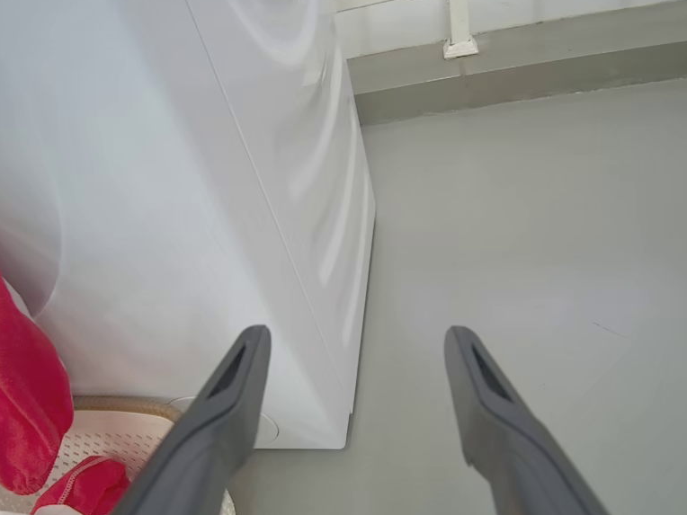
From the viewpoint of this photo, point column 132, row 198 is 20.7 centimeters away.
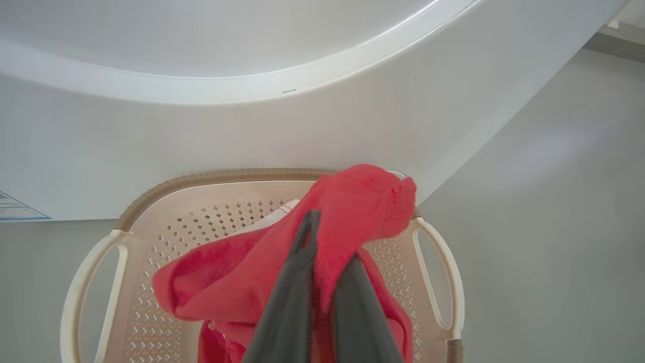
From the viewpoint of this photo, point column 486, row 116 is 21.3 centimeters away.
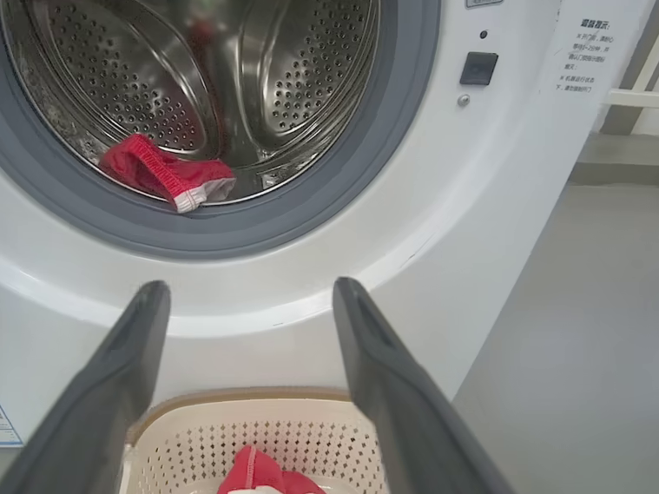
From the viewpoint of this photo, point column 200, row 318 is 35.7 centimeters away.
